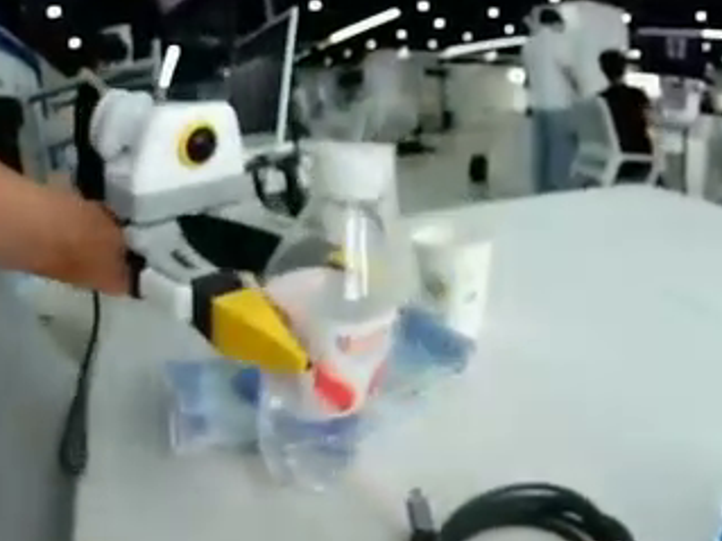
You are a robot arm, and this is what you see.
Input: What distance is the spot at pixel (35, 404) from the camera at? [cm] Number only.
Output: 28.2
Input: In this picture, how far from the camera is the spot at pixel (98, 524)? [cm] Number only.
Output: 22.0
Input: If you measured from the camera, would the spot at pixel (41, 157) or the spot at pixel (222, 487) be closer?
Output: spot at pixel (222, 487)
